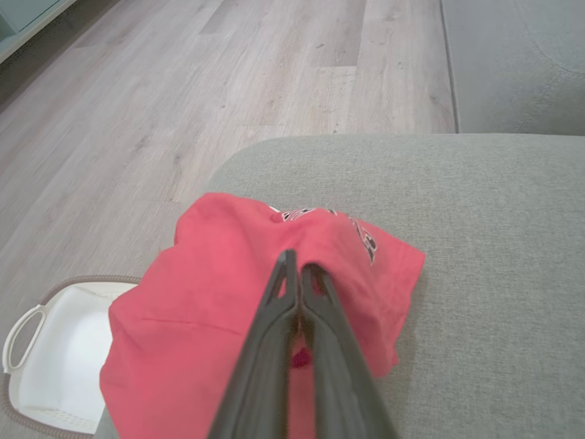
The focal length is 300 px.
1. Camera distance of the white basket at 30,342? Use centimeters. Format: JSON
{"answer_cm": 49.5}
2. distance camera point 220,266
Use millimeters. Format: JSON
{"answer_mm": 172}
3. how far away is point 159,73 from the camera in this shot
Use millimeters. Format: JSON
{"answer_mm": 1242}
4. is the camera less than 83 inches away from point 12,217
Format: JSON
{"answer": true}
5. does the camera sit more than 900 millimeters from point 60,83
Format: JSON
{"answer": true}
